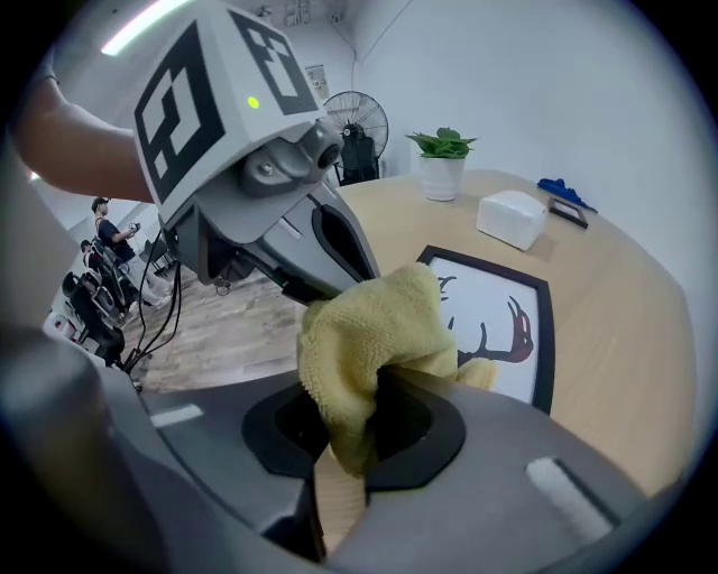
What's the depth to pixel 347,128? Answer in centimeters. about 149.8 cm
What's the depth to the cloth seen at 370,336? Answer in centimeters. about 7.6 cm
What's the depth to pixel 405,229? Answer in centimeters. about 27.3 cm
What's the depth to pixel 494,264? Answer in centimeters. about 16.5 cm
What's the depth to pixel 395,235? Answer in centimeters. about 26.0 cm
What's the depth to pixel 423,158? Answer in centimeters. about 30.5 cm
